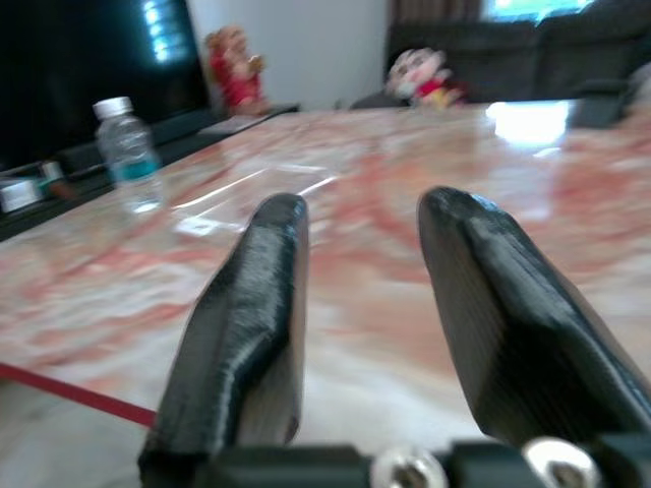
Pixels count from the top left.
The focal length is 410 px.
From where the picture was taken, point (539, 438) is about 7.3 centimeters away.
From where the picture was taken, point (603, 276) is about 30.4 centimeters away.
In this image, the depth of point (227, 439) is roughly 6.3 centimeters.
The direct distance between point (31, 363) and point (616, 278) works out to 43.4 centimeters.
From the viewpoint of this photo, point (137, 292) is 38.3 centimeters away.
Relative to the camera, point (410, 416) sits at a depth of 20.9 centimeters.
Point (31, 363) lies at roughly 30.0 centimeters from the camera.
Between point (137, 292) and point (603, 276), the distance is 39.1 centimeters.
